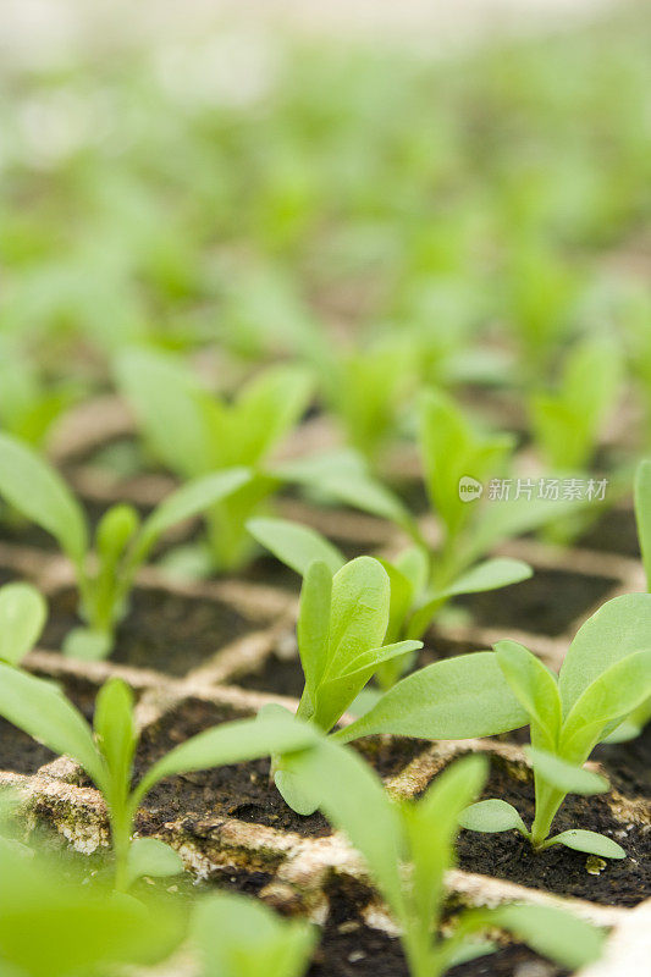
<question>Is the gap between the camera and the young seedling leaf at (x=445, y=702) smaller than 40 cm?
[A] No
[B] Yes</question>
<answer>B</answer>
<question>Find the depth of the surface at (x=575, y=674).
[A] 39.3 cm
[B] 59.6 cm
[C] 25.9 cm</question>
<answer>C</answer>
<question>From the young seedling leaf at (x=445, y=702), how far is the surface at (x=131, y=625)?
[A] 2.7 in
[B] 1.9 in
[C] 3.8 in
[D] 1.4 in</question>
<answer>C</answer>
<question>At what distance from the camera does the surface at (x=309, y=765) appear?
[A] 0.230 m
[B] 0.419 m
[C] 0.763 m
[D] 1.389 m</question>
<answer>A</answer>
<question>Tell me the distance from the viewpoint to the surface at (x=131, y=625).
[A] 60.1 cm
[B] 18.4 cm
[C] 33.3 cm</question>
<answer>C</answer>
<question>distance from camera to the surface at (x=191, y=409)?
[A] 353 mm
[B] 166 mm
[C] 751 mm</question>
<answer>A</answer>
